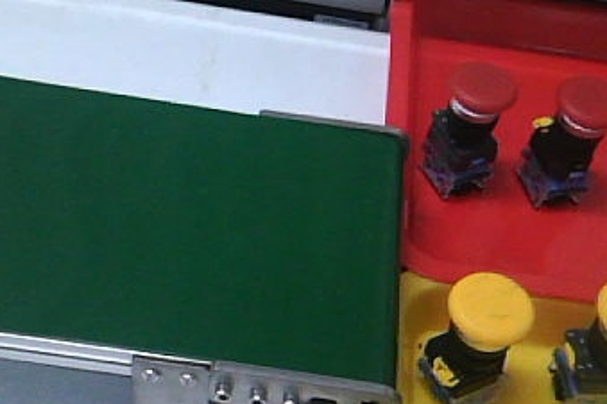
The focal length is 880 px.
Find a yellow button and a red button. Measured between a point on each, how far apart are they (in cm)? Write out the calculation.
Yellow button: at (491, 306), depth ≈ 38.4 cm
Red button: at (482, 86), depth ≈ 47.2 cm
Gap across the image ≈ 11.2 cm
Depth gap = 47.2 - 38.4 = 8.8 cm
Total distance = sqrt(gap across the image^2 + depth gap^2) = sqrt(11.2^2 + 8.8^2) = 14.2 cm
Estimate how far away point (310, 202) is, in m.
0.42
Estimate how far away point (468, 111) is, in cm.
47.3
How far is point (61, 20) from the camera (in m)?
0.59
